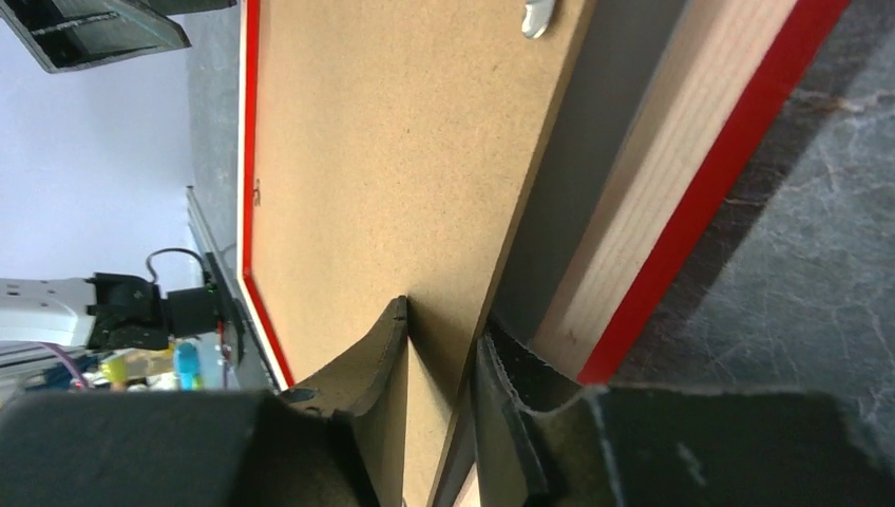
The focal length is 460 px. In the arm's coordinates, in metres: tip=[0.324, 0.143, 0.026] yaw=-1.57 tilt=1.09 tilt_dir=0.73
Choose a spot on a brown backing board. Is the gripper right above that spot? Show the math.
Brown backing board: at (412, 89)
Where the gripper would land: (441, 307)
Gap right in the image: about -0.021 m
Gap up in the image: about 0.072 m
Image right, in the arm's axes = (cos(yaw), sin(yaw)) = (cos(-1.57), sin(-1.57)) = (0.001, -1.000)
Image up, in the arm's axes = (-sin(yaw), cos(yaw)) = (1.000, 0.001)
Move = gap right * image right + gap up * image up = -0.021 * (0.001, -1.000) + 0.072 * (1.000, 0.001) = (0.072, 0.021) m
New position = tip + move = (0.324, 0.143) + (0.072, 0.021) = (0.396, 0.164) m
Distance to move = sqrt(0.072^2 + 0.021^2) = 0.075 m
Lined up (within 0.02 m)? 0.075 >= 0.02, so no
